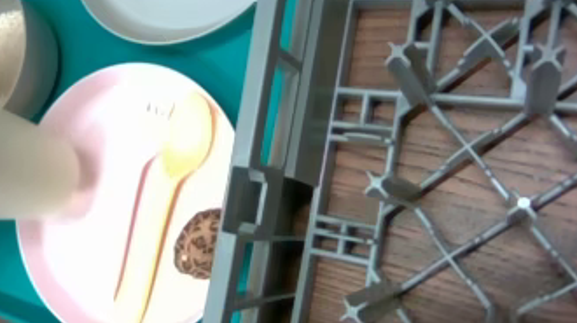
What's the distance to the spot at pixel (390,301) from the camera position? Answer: 296 mm.
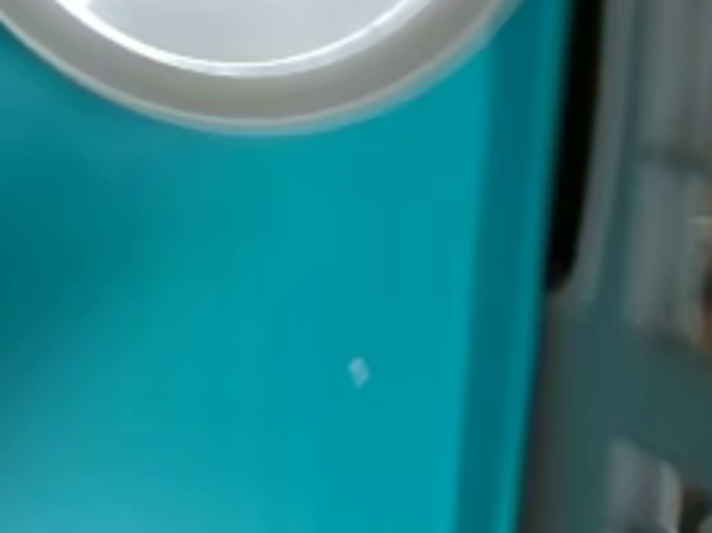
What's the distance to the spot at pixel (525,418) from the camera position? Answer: 343 mm.
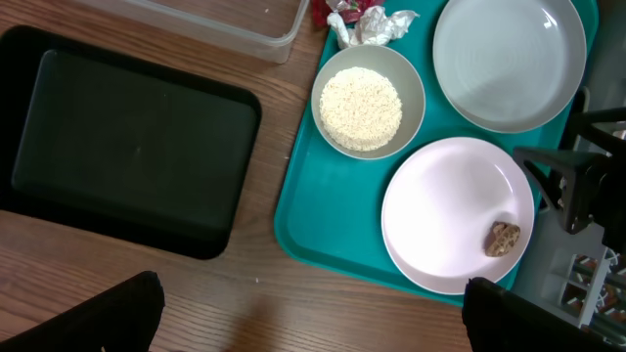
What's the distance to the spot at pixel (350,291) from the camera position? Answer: 390 mm.
